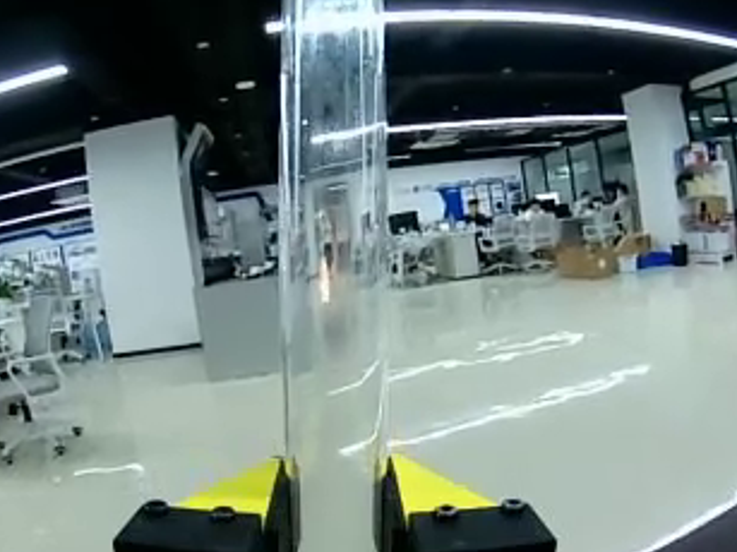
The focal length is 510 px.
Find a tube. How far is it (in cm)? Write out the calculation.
Pixel: (330, 6)
Opposite edges: (284, 332), (382, 332)
Span in the image = 382 - 284 = 98 px
Actual span ~ 1.9 cm
Distance from the camera = focal length * actual span / span in the image = 510 * 1.9 / 98 = 9.9 cm
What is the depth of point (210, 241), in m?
5.221
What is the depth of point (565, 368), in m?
2.894
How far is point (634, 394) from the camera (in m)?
2.312
